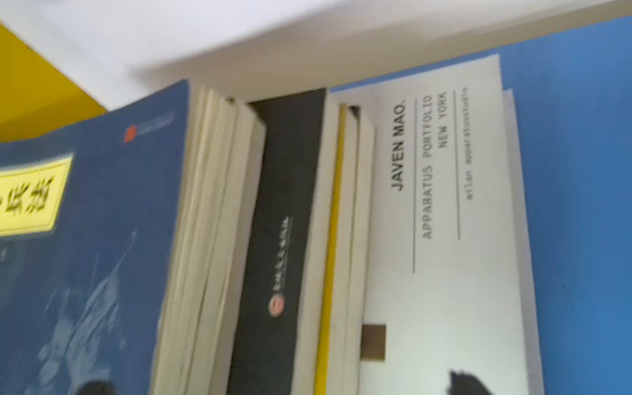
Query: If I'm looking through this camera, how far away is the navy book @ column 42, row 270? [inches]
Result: Roughly 7.9 inches.
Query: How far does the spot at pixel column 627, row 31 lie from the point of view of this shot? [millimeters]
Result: Its depth is about 236 millimeters.
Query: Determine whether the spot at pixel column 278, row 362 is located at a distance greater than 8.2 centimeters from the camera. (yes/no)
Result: Yes.
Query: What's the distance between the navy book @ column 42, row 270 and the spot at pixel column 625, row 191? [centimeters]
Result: Around 23.0 centimeters, point to point.
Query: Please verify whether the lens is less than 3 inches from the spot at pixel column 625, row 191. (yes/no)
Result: No.
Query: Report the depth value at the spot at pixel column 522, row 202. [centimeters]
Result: About 21.3 centimeters from the camera.
